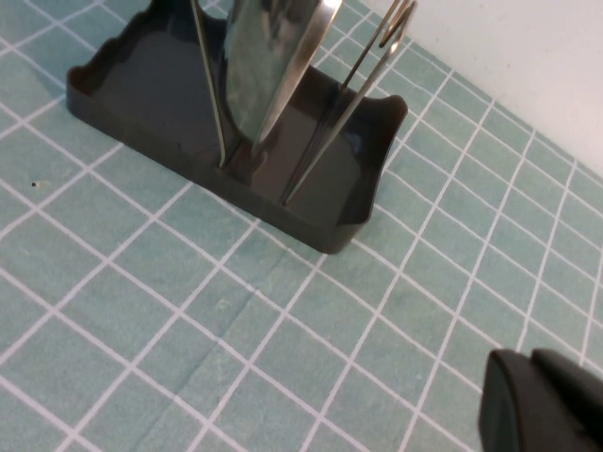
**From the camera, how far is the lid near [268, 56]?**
approximately 0.257 meters

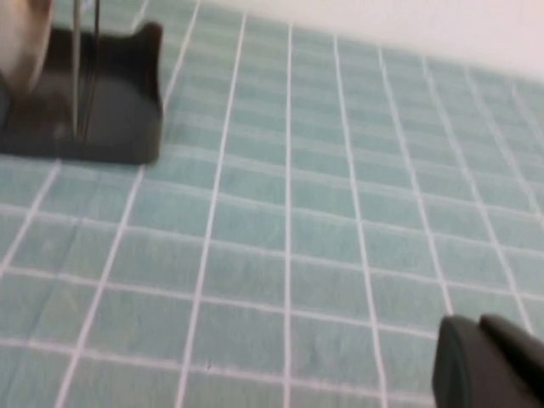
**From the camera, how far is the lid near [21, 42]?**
approximately 0.328 meters

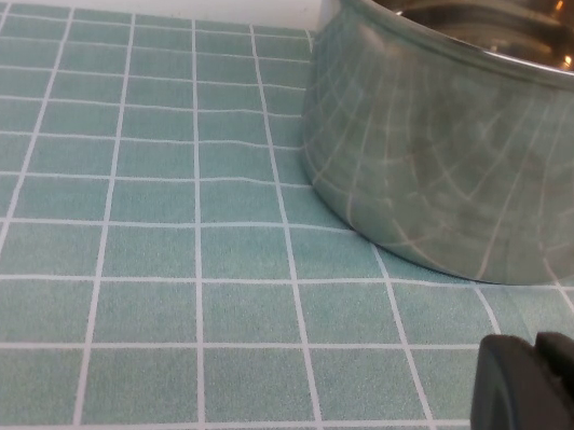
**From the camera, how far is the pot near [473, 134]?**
approximately 0.301 meters

